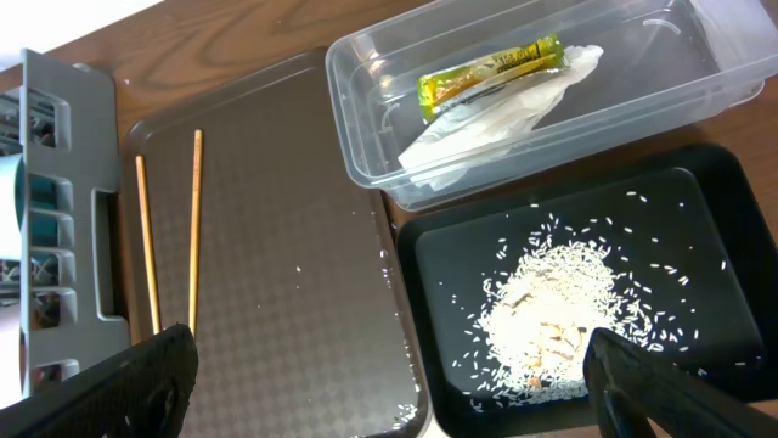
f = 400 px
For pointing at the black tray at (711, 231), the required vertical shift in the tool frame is down.
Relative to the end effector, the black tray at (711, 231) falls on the right.
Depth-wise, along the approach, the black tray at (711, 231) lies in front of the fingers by 21.7 cm.
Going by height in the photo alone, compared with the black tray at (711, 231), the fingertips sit lower.
